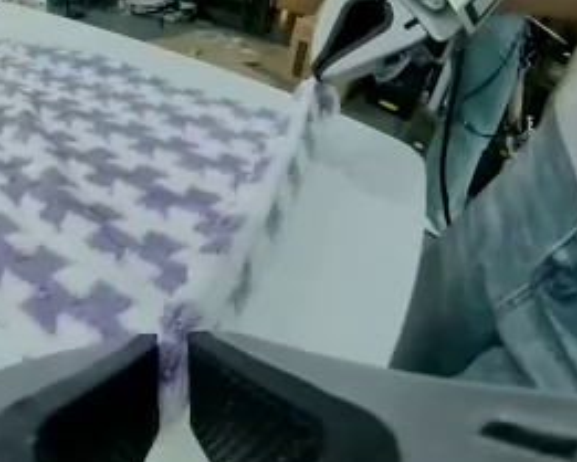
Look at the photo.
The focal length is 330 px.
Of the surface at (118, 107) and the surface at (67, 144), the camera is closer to the surface at (67, 144).
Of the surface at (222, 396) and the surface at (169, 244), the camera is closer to the surface at (222, 396).
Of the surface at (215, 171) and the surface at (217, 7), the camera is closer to the surface at (215, 171).
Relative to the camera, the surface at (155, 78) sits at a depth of 37 cm.
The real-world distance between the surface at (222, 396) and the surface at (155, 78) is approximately 39 cm.
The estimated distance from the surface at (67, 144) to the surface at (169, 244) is 14 cm.
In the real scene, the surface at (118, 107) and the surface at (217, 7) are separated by 343 cm, point to point.
